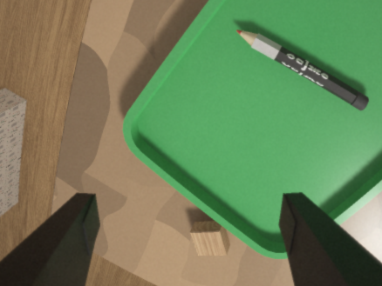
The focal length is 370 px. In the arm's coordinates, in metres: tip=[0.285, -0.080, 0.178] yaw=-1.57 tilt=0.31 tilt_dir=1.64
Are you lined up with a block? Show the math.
Block: pixel (210, 238)
Where the gripper would land: (248, 95)
Error right in the image ~ -0.020 m
Error up in the image ~ -0.121 m
Image right, in the arm's axes = (cos(yaw), sin(yaw)) = (cos(-1.57), sin(-1.57)) = (0.001, -1.000)
Image up, in the arm's axes = (-sin(yaw), cos(yaw)) = (1.000, 0.001)
Move = error right * image right + error up * image up = -0.020 * (0.001, -1.000) + (-0.121) * (1.000, 0.001) = (-0.121, 0.020) m
New position = tip + move = (0.285, -0.080) + (-0.121, 0.020) = (0.164, -0.060) m
Distance to move = sqrt((-0.121)**2 + 0.020**2) = 0.123 m
Lined up (within 0.02 m)? 0.123 >= 0.02, so no
